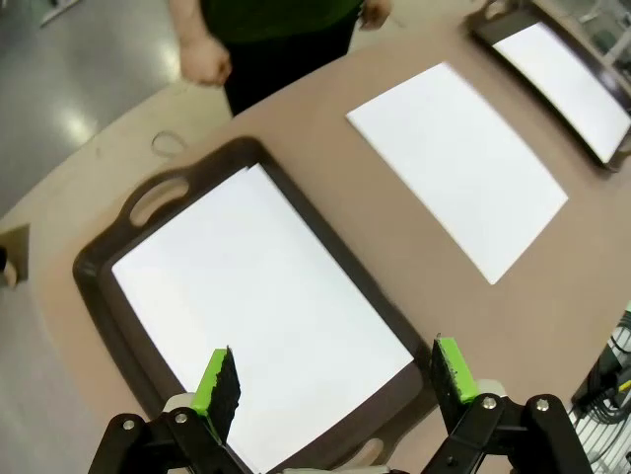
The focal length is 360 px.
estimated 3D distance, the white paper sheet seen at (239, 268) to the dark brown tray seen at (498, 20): 0.674 meters.
